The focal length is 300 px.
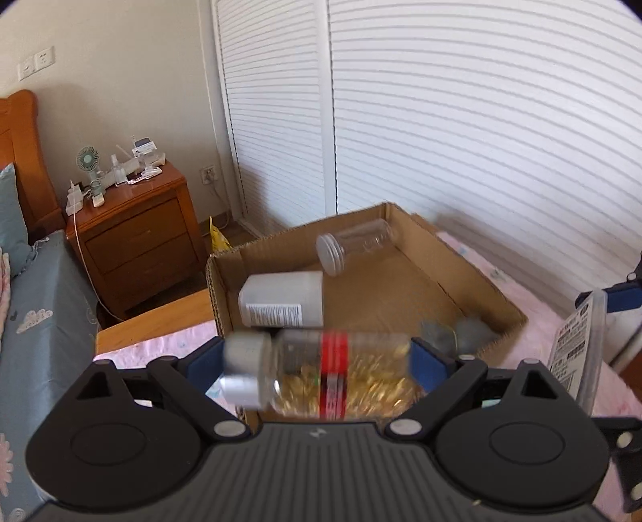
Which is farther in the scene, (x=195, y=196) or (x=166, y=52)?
(x=195, y=196)

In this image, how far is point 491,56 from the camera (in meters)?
0.316

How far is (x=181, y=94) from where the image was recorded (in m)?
1.063

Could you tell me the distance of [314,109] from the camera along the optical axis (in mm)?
727

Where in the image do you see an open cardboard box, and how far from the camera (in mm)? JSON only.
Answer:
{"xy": [474, 305], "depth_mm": 285}

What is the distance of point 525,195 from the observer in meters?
0.397

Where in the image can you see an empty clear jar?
(353,245)

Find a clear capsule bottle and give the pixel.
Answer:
(321, 374)

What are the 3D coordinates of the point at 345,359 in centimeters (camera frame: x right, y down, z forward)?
(1.1, 3.6, 11.7)

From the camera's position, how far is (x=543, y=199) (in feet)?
1.218

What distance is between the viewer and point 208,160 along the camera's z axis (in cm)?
131.9

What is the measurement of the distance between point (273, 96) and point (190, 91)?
530 millimetres

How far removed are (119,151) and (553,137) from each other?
1416 mm

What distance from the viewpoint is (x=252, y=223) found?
1.507 meters

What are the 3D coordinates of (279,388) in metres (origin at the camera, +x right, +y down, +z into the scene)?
(-0.016, 0.050, 0.118)

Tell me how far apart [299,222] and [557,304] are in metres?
0.898

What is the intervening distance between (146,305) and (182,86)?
96.4cm

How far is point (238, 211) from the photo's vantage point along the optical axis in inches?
60.69

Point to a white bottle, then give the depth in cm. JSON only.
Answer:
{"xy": [283, 299], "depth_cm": 28.5}

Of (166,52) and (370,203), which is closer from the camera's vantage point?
(370,203)

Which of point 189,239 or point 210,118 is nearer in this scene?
point 189,239
